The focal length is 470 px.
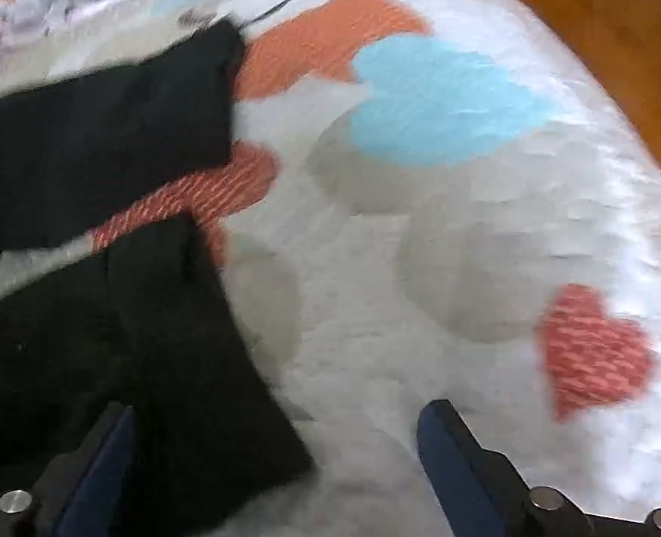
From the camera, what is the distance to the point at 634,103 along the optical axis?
882 mm

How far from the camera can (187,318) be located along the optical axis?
0.456 ft

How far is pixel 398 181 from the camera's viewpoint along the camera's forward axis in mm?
163

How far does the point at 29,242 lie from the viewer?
7.40 inches

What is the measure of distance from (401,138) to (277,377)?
101 millimetres

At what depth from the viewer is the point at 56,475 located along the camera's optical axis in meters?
0.071

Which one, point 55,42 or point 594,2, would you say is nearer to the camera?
point 55,42

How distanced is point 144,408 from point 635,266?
6.48 inches

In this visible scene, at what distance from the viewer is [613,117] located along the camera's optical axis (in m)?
0.216

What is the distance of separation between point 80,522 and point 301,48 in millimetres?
221

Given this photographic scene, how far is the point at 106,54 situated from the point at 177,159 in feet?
0.737

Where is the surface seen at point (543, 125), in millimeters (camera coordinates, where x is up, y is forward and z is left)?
(59, 171, -88)

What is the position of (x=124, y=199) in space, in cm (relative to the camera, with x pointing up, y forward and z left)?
(3.1, 18.9, 8.9)

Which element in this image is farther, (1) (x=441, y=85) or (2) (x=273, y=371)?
(1) (x=441, y=85)

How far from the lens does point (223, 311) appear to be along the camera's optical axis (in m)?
0.143

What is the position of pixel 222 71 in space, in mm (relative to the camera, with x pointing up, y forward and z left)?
(94, 203, 49)

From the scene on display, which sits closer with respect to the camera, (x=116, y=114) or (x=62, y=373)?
(x=62, y=373)

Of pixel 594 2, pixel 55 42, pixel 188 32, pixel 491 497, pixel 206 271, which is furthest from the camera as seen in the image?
pixel 594 2

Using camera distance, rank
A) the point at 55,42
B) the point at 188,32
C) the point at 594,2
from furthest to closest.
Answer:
the point at 594,2, the point at 55,42, the point at 188,32

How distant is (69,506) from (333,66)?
0.200 metres

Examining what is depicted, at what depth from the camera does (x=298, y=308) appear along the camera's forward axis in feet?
0.471

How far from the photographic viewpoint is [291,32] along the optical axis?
0.232 meters

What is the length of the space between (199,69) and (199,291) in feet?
0.399
